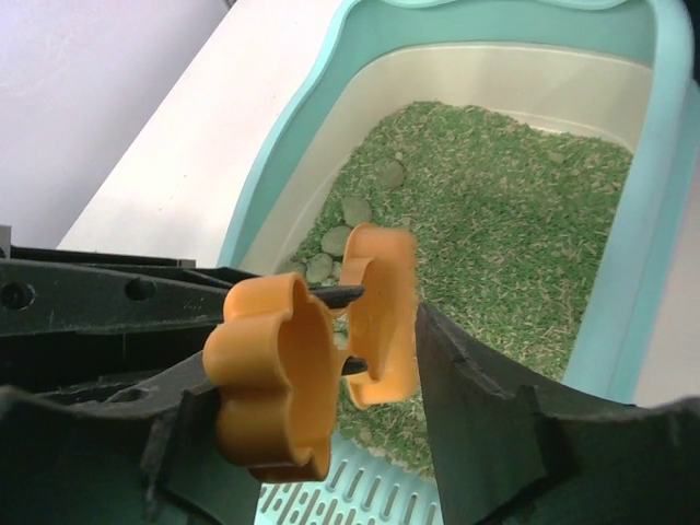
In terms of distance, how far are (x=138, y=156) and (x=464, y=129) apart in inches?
20.71

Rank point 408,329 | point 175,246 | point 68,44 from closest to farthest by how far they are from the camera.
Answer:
point 408,329 < point 175,246 < point 68,44

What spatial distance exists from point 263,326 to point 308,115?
1.164ft

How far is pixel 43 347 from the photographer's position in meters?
0.134

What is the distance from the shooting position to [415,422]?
1.204ft

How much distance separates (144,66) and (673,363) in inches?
33.72

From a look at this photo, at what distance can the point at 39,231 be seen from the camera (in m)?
0.686

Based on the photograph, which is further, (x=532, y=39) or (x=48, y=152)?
(x=48, y=152)

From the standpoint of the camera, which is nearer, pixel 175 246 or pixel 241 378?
pixel 241 378

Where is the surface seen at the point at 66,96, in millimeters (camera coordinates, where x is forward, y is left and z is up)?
(661, 449, 259)

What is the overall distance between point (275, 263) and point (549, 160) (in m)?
0.297

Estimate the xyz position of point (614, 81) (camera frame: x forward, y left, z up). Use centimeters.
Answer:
(37.1, -22.9, 15.9)

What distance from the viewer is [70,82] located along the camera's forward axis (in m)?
0.660

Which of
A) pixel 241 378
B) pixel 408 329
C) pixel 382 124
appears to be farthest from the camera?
pixel 382 124

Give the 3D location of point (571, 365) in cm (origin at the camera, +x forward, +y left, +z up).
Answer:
(23.2, -11.9, -5.7)

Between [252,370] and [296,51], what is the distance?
688 mm

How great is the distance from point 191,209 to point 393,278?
46.9cm

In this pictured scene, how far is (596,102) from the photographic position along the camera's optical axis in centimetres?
39.9

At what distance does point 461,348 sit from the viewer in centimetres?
10.4

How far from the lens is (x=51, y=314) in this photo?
125 mm

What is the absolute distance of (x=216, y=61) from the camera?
0.736 metres

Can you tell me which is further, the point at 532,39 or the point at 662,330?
the point at 532,39

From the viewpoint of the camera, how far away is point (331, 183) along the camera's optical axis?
18.88 inches
